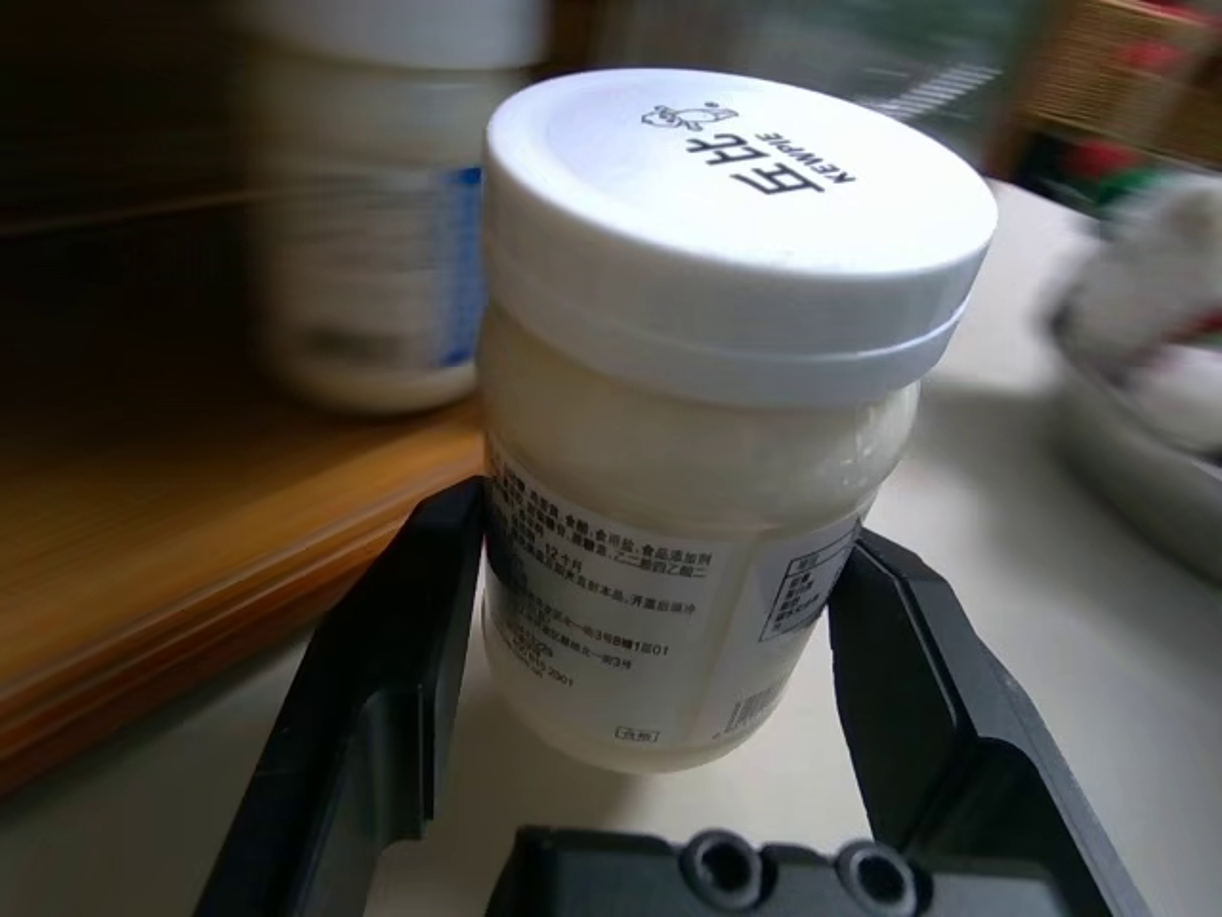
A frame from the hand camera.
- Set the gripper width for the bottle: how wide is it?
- 4.6 centimetres
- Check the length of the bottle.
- 9.0 centimetres
